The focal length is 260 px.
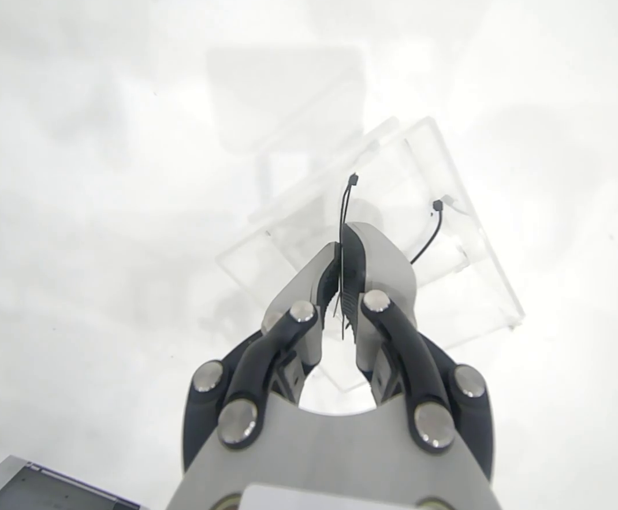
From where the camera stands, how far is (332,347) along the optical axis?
0.177m

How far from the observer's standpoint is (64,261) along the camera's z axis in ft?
0.548

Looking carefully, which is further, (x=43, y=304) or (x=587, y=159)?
(x=43, y=304)

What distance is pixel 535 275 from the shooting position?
0.438 ft

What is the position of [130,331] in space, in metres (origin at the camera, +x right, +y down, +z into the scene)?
(-0.115, 0.050, 0.189)

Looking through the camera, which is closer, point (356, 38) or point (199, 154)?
point (356, 38)

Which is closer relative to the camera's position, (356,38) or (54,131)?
(356,38)

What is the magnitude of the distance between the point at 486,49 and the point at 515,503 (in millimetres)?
380

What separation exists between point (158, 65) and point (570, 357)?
0.284 metres

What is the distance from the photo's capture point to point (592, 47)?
0.086 m

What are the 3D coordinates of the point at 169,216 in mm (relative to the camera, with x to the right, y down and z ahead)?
(-73, -21, 146)

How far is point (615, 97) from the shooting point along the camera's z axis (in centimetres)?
9.2

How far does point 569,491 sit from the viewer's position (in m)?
0.225

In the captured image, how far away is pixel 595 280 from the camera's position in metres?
0.130

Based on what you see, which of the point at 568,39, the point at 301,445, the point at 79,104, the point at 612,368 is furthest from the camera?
the point at 612,368

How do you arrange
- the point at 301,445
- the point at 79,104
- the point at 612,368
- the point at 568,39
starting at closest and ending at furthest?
the point at 301,445 < the point at 568,39 < the point at 79,104 < the point at 612,368

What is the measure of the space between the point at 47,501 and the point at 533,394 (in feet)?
2.565

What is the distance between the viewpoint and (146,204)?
14.4 centimetres

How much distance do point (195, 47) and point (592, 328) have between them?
0.262m

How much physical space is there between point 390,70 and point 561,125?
0.081 metres

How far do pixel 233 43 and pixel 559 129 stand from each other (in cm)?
14.7

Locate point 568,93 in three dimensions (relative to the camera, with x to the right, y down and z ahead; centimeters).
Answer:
(11.2, -6.9, 9.4)

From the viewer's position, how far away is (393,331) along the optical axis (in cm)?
7.6
